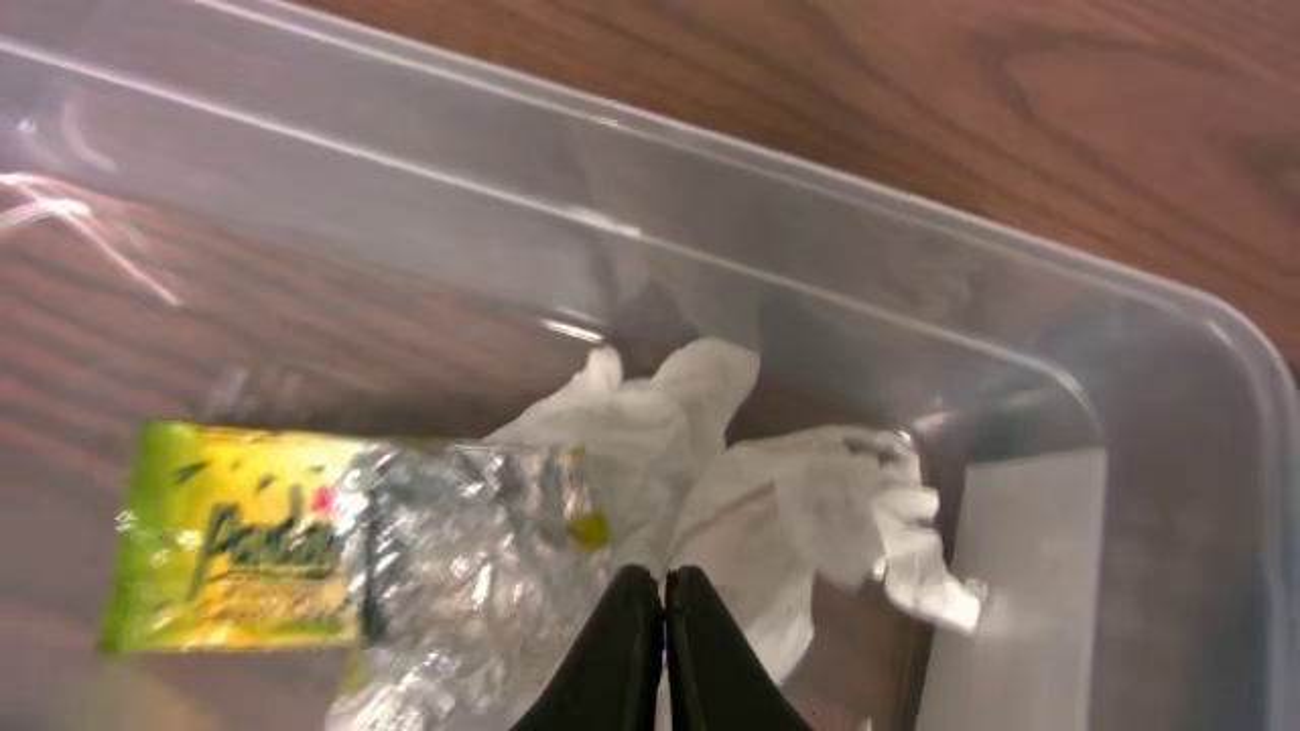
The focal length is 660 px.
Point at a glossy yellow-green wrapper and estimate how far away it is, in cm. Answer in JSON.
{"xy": [232, 571], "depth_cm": 14.7}
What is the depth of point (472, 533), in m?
0.14
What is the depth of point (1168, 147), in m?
0.24
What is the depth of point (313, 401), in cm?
18.6
